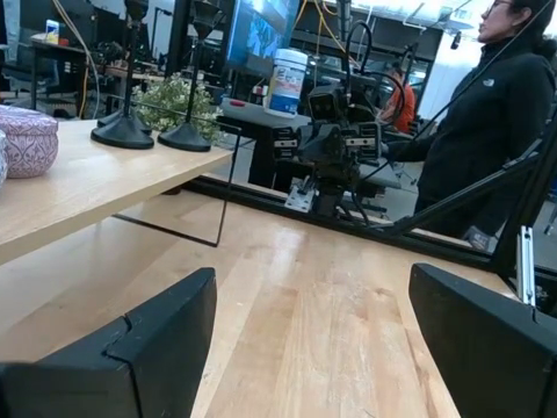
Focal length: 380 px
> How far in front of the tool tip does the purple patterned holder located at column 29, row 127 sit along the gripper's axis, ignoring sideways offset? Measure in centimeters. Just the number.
15.4
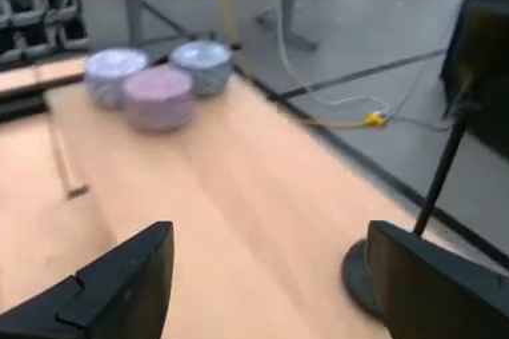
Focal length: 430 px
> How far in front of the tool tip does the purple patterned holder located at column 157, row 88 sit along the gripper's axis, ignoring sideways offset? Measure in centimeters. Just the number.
28.0
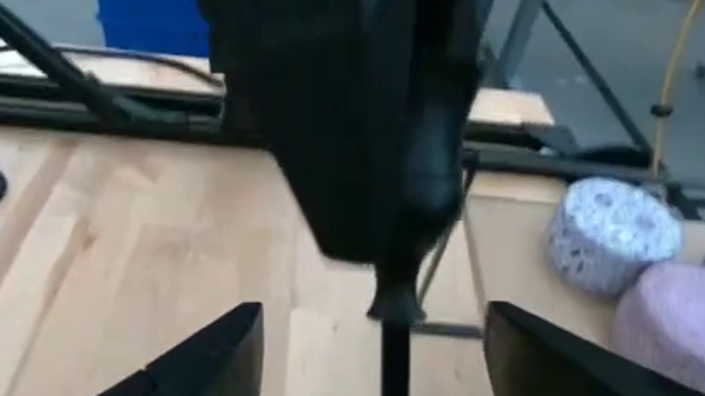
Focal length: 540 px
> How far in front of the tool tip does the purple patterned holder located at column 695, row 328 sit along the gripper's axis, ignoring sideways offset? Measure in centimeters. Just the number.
10.6
